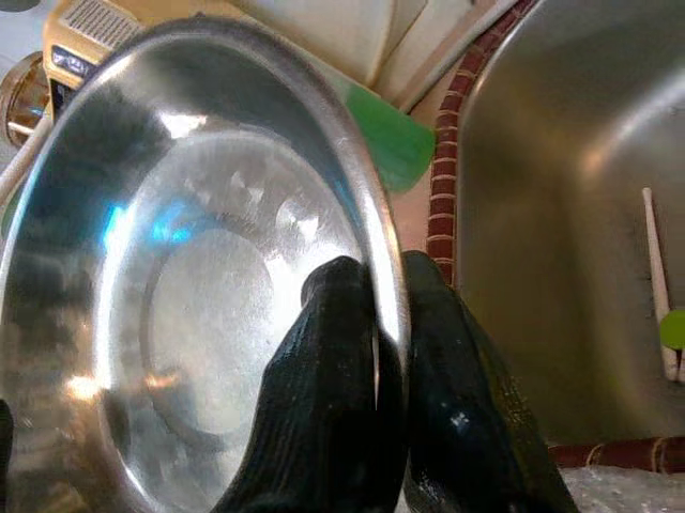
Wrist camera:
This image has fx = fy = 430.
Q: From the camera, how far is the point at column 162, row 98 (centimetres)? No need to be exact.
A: About 14 centimetres.
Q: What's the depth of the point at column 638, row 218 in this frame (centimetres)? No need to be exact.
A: That's 32 centimetres.
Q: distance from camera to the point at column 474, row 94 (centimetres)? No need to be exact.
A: 35 centimetres or so.
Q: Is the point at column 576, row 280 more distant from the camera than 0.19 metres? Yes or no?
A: Yes
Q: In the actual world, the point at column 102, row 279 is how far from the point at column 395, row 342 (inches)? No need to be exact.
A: I'd say 6 inches.
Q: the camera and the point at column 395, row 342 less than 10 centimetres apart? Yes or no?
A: Yes
